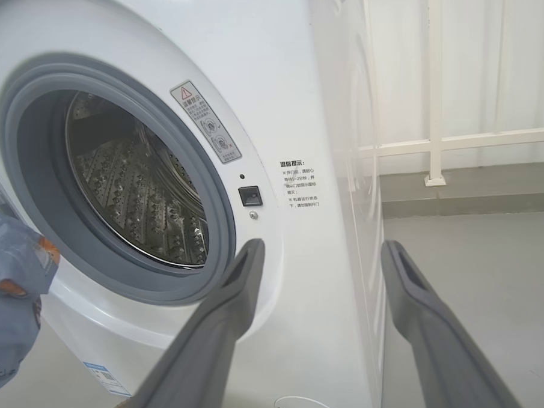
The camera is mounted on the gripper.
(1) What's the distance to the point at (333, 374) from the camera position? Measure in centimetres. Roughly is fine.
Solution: 37 centimetres
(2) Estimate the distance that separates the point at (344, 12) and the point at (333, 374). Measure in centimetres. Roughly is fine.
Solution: 43 centimetres
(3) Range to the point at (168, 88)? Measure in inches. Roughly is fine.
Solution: 11 inches
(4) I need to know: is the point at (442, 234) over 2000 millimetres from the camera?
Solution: no
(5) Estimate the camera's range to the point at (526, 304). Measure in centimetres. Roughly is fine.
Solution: 58 centimetres
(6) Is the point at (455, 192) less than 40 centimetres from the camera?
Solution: no
